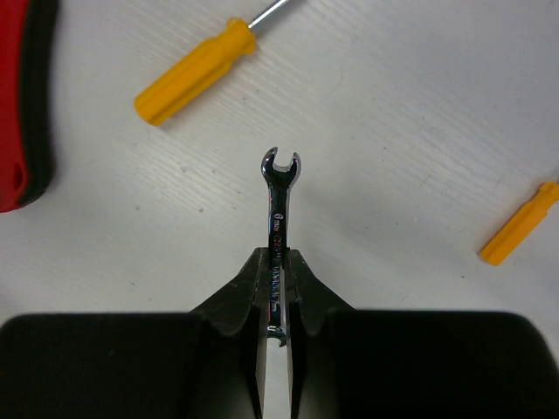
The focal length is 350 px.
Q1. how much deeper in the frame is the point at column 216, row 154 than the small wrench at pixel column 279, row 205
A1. The point at column 216, row 154 is 0.055 m farther back.

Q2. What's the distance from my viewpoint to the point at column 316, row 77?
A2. Approximately 0.169 m.

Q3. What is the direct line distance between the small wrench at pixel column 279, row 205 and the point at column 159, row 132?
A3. Around 0.094 m, point to point.

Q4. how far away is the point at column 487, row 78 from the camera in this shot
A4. Around 0.160 m.

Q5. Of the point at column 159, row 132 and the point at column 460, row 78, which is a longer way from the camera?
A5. It would be the point at column 159, row 132.

